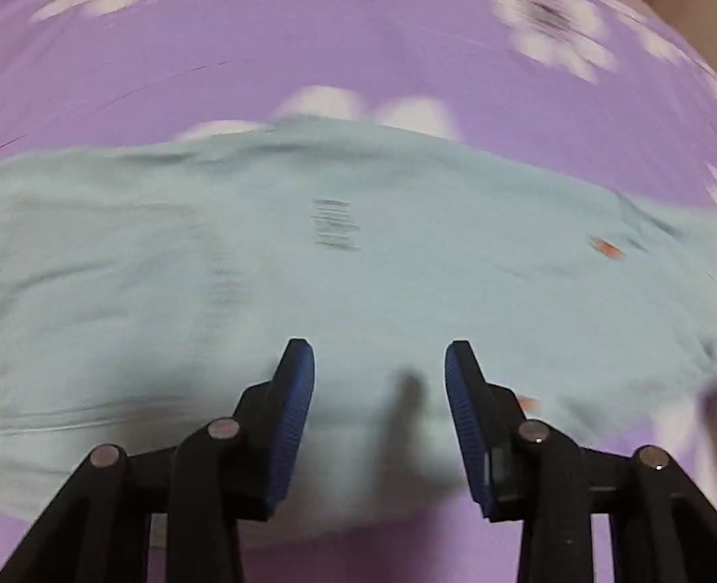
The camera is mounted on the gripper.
What is the distance between the camera and pixel 524,299? Answer in a sentence. The scene depth at pixel 524,299 is 0.223m.
Compute the norm of the vector from pixel 715,404 to the purple sheet seen at 317,31. Tell me briefly. Straight-line distance, pixel 715,404 to the purple sheet seen at 317,31: 0.466m.
Depth check: which is nearer the camera, the purple sheet seen at 317,31 or pixel 575,107? Answer in a sentence. Of the purple sheet seen at 317,31 and pixel 575,107, the lower depth value goes to the purple sheet seen at 317,31.
Camera-to-pixel 174,131 range? Answer in a sentence. Relative to the camera, pixel 174,131 sits at a depth of 0.228m.
What depth would a depth sensor at the camera report for pixel 699,74? Answer in a sentence. Pixel 699,74 lies at roughly 0.545m from the camera.
